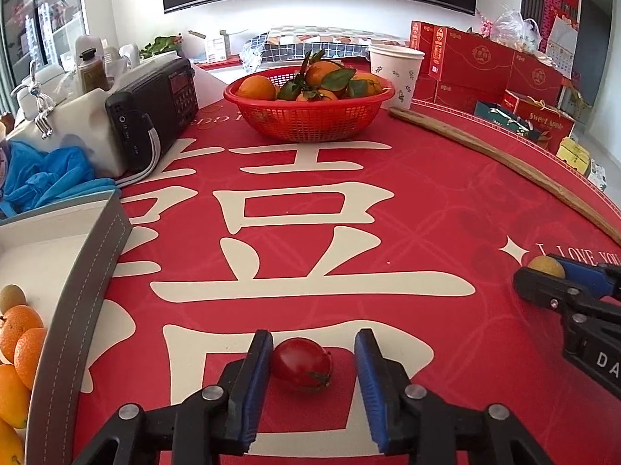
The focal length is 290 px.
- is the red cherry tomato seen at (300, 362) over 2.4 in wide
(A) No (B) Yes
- A
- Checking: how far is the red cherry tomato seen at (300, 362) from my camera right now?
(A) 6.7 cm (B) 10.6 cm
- B
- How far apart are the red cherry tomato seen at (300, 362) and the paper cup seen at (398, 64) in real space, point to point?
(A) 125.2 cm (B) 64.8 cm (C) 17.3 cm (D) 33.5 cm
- D
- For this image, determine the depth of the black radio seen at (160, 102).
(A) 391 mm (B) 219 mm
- B
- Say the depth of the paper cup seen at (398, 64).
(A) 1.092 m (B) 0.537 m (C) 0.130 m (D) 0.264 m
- D
